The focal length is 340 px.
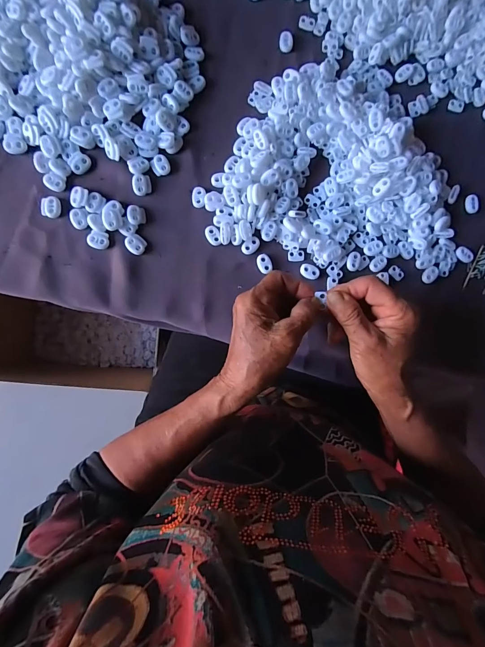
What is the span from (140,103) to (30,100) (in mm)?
111

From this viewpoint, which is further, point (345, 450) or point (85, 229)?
point (85, 229)

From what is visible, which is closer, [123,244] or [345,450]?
[345,450]

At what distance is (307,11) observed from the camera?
392mm

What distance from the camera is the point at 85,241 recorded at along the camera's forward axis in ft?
1.171

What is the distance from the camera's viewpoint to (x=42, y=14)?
336mm

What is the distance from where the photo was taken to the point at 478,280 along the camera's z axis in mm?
410

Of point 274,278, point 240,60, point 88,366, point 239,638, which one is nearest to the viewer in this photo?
point 239,638

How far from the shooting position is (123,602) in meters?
0.176

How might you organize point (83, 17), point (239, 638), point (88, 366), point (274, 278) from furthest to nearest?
point (88, 366) → point (83, 17) → point (274, 278) → point (239, 638)

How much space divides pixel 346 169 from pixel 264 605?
39.6cm

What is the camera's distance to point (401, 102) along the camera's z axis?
0.403m

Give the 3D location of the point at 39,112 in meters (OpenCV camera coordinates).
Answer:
(-0.208, -0.217, 0.345)

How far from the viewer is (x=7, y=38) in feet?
1.103

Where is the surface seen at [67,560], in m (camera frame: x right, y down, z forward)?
(-0.111, 0.151, 0.214)

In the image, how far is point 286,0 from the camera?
1.284ft

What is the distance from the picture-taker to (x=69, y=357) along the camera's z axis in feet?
2.858

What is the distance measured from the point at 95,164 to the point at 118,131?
43 mm

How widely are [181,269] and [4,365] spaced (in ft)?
1.960

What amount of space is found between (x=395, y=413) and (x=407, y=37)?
427 mm

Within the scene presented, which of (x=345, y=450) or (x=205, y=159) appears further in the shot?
(x=205, y=159)

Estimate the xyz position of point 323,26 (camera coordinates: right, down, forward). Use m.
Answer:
(0.095, -0.348, 0.393)

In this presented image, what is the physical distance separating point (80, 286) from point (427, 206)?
15.49 inches
